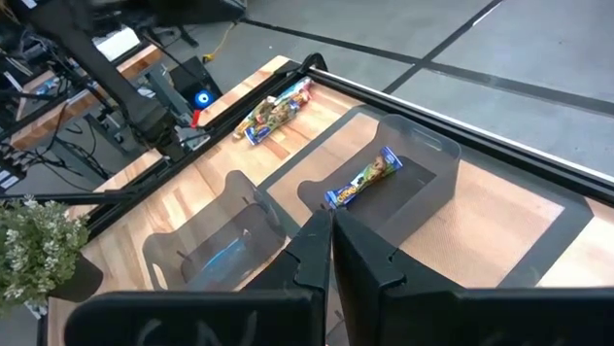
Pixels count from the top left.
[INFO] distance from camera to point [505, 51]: 187.9cm
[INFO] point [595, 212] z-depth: 36.7cm
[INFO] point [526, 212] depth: 39.5cm
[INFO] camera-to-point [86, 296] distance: 57.1cm
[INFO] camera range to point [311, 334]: 3.6cm
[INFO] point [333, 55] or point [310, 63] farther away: point [333, 55]
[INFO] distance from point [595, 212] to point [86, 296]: 78.4cm
